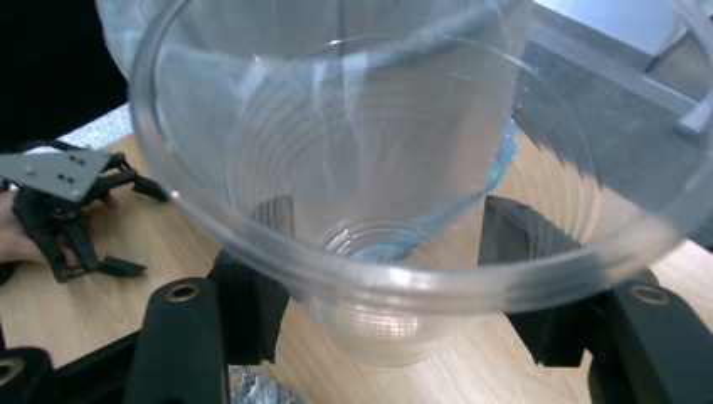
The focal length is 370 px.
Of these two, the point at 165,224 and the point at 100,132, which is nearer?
the point at 165,224

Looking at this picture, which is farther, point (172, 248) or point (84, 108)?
point (84, 108)

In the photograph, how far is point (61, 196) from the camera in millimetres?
305

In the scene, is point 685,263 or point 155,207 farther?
point 155,207

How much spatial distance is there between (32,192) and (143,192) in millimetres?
116

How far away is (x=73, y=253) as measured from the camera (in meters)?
0.357

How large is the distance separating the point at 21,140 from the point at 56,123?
4.03 inches

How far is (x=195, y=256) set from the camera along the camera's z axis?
40.2 centimetres

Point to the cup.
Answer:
(379, 152)

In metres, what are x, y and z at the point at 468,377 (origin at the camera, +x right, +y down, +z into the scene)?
(0.099, 0.152, 0.316)

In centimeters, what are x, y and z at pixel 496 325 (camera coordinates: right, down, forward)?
(13.2, 11.4, 33.8)

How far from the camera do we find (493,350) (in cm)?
32.7

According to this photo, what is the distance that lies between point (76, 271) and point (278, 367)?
219mm

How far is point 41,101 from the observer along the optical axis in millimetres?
1058

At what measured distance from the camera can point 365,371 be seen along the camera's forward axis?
12.79 inches

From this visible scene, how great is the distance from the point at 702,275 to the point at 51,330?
64.7cm

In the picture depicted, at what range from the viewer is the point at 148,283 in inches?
15.30

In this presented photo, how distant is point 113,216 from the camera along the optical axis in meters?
0.441
